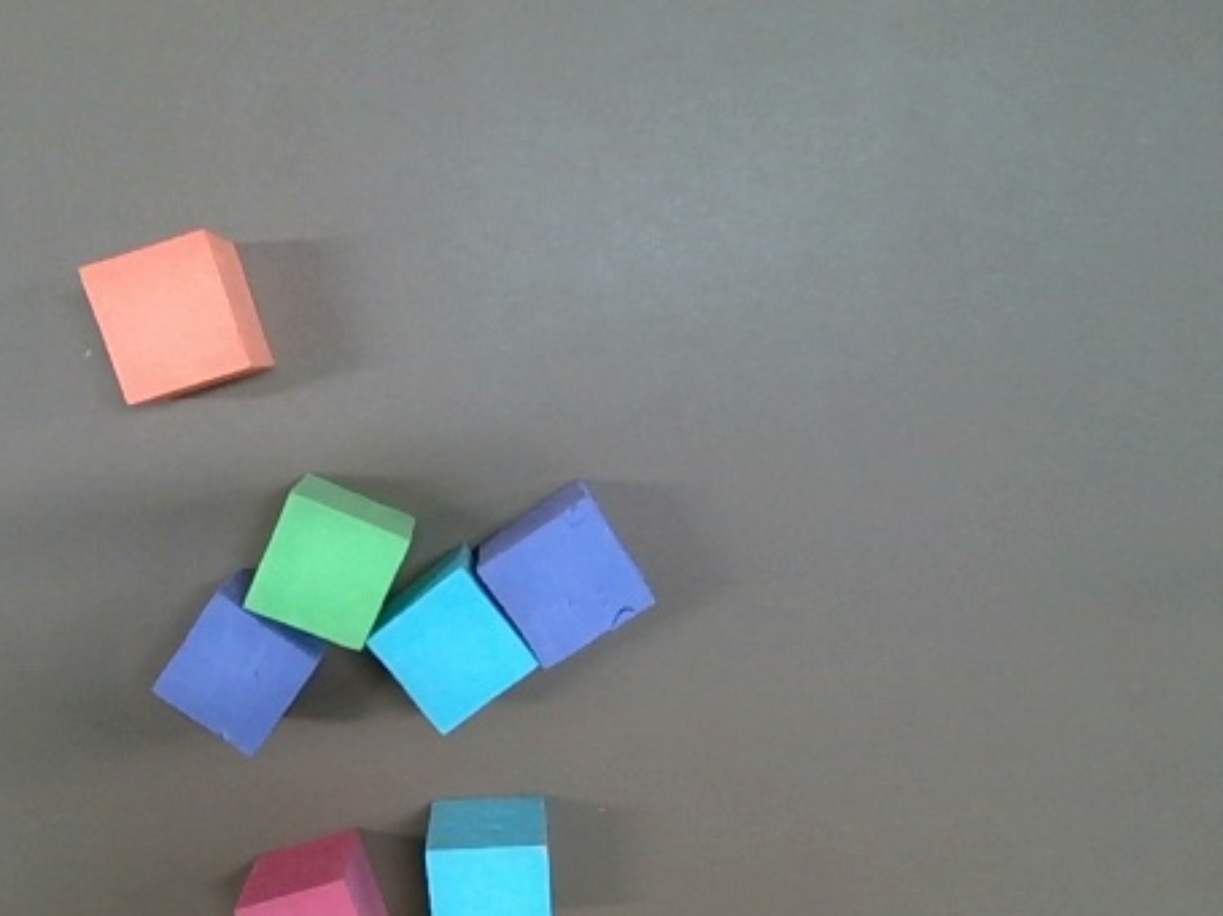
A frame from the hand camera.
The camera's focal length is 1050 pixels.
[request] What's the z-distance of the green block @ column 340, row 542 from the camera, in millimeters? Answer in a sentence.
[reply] From the lens, the green block @ column 340, row 542 is about 481 millimeters away.
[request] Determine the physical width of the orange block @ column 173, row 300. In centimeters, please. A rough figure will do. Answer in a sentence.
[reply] For the orange block @ column 173, row 300, the width is 7 centimeters.
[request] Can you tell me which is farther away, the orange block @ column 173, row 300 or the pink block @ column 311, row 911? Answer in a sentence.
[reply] Between the pink block @ column 311, row 911 and the orange block @ column 173, row 300, the one that lies farther from the camera is the pink block.
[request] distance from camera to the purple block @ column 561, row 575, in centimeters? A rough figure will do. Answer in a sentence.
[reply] The purple block @ column 561, row 575 sits 48 centimeters from the camera.
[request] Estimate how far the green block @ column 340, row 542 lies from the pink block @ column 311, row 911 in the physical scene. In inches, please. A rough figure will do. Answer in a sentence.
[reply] The pink block @ column 311, row 911 and the green block @ column 340, row 542 are 8 inches apart.
